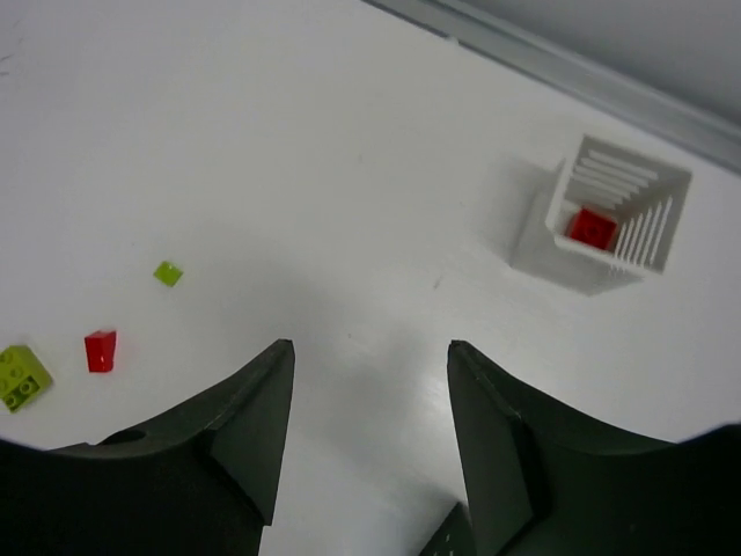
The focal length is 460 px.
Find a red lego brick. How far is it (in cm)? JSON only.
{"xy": [101, 342], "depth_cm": 37.7}
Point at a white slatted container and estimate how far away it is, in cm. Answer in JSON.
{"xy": [608, 178], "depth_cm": 33.9}
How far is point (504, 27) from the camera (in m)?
0.434
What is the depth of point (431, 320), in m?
0.390
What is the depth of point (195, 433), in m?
0.075
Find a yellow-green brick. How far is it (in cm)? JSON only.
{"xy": [24, 377], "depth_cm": 37.2}
